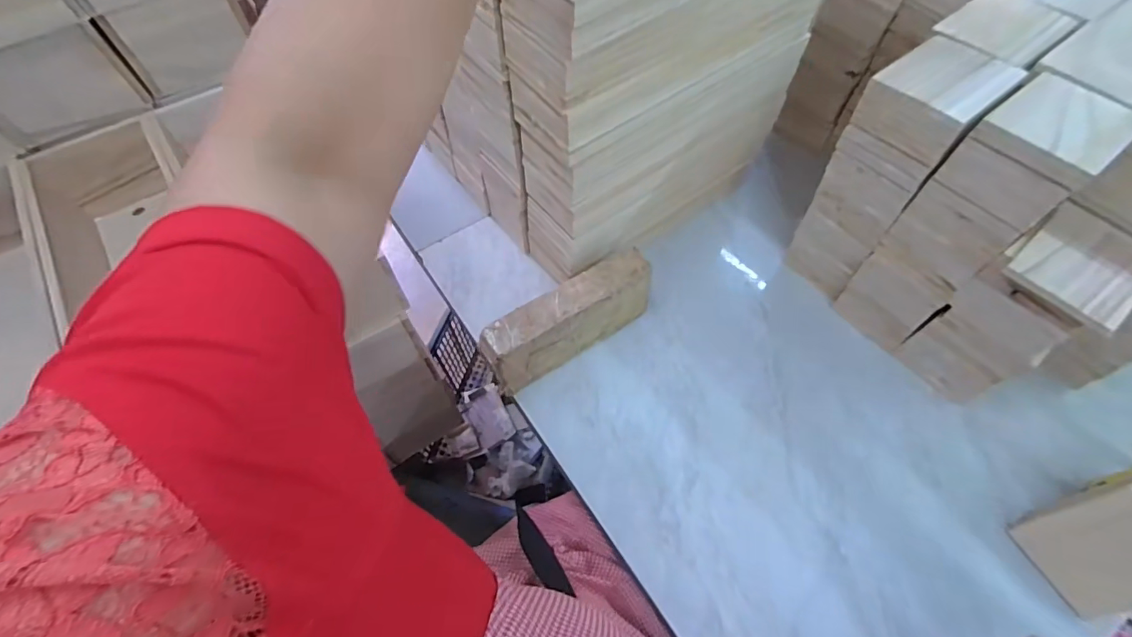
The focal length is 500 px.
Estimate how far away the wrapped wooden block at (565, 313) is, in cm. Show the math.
Opposite edges: (489, 364), (650, 266)
True span: about 22.4 cm
Span in the image = sqrt((650 - 489)^2 + (364 - 266)^2) = 188 px
Depth = focal length * true span / span in the image = 500 * 22.4 / 188 = 59.6 cm
